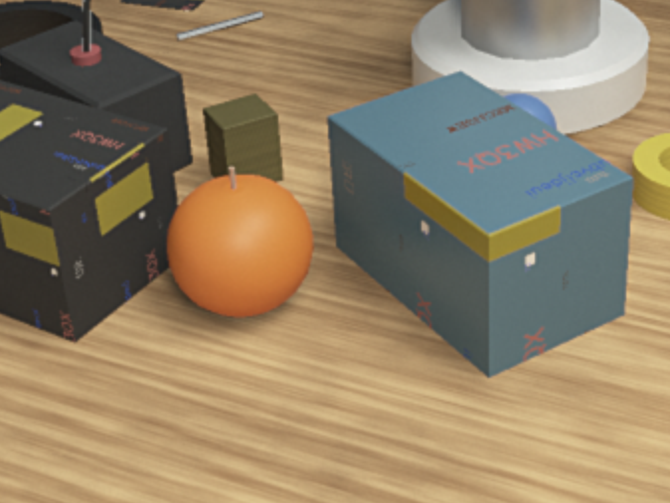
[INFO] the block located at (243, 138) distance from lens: 28 inches.
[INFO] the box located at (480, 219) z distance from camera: 22 inches.
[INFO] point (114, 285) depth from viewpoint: 26 inches.
